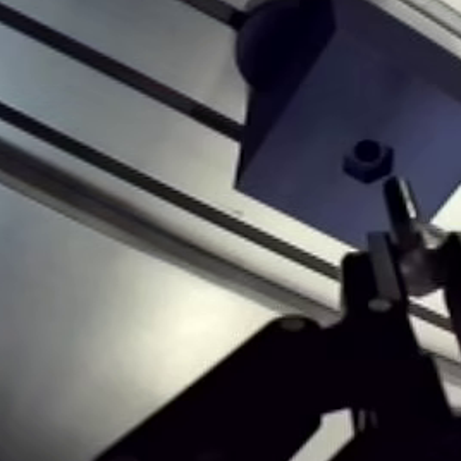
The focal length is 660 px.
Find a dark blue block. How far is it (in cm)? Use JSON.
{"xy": [356, 83], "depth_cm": 22.7}
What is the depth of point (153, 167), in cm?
32.7
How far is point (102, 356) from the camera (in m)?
0.39
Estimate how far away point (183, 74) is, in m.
0.30
